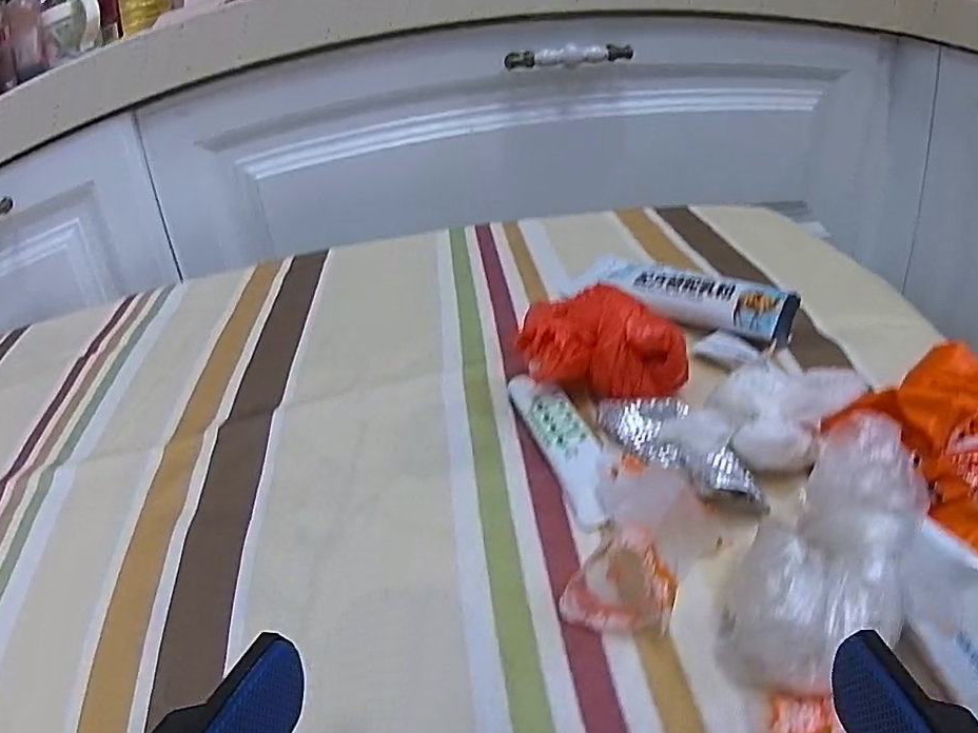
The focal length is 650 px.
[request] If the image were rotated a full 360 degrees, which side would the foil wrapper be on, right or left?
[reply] right
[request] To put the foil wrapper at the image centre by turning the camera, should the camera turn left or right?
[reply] right
